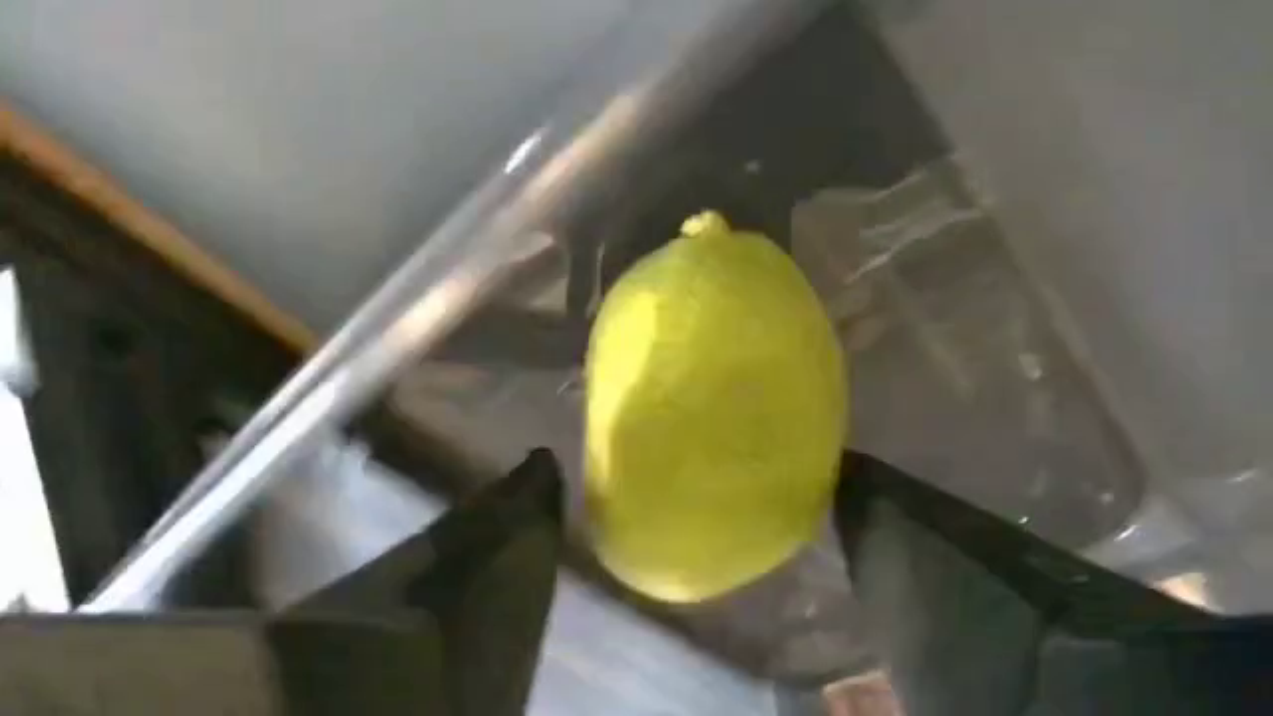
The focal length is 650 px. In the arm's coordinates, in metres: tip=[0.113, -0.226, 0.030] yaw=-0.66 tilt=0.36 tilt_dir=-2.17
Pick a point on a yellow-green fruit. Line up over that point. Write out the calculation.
Yellow-green fruit: pixel (711, 406)
Going straight down, the gripper lands at: (701, 477)
Gap right in the image ≈ -0.001 m
Gap up in the image ≈ 0.024 m
Image right, in the arm's axes = (cos(yaw), sin(yaw)) = (cos(-0.66), sin(-0.66)) = (0.790, -0.613)
Image up, in the arm's axes = (-sin(yaw), cos(yaw)) = (0.613, 0.790)
Move = gap right * image right + gap up * image up = -0.001 * (0.790, -0.613) + 0.024 * (0.613, 0.790) = (0.014, 0.020) m
Target = tip + move = (0.113, -0.226) + (0.014, 0.020) = (0.127, -0.206) m
Length of the move = sqrt(0.014^2 + 0.020^2) = 0.024 m
Lined up already (within 0.02 m)? 0.024 >= 0.02, so no
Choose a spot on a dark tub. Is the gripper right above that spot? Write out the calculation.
Dark tub: pixel (995, 378)
Going straight down, the gripper lands at: (701, 477)
Gap right in the image ≈ 0.076 m
Gap up in the image ≈ -0.018 m (measured parallel to the ground, though from here the point appears above the landing spot)
Image right, in the arm's axes = (cos(yaw), sin(yaw)) = (cos(-0.66), sin(-0.66)) = (0.790, -0.613)
Image up, in the arm's axes = (-sin(yaw), cos(yaw)) = (0.613, 0.790)
Move = gap right * image right + gap up * image up = 0.076 * (0.790, -0.613) + (-0.018) * (0.613, 0.790) = (0.049, -0.061) m
Target = tip + move = (0.113, -0.226) + (0.049, -0.061) = (0.162, -0.287) m
Length of the move = sqrt(0.049^2 + (-0.061)^2) = 0.078 m
Lined up (within 0.02 m)? 0.078 >= 0.02, so no
